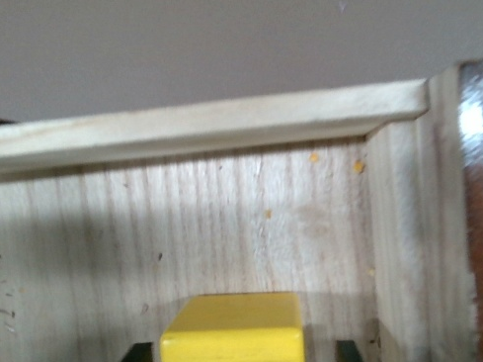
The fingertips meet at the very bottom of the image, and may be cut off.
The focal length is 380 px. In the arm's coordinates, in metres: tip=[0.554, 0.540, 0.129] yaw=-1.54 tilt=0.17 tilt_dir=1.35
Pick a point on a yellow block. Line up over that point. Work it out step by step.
Yellow block: pixel (231, 349)
Going straight down, the gripper lands at: (244, 354)
Error right in the picture ≈ 0.004 m
Error up in the picture ≈ 0.018 m
Picture right, in the arm's axes = (cos(yaw), sin(yaw)) = (cos(-1.54), sin(-1.54)) = (0.031, -1.000)
Picture up, in the arm's axes = (-sin(yaw), cos(yaw)) = (1.000, 0.031)
Move = error right × picture right + error up × picture up = 0.004 × (0.031, -1.000) + 0.018 × (1.000, 0.031) = (0.018, -0.003) m
New position = tip + move = (0.554, 0.540) + (0.018, -0.003) = (0.572, 0.537) m
Length of the move = √(0.018² + (-0.003)²) = 0.018 m
Lined up before moving (within 0.02 m)? 0.018 < 0.02, so yes
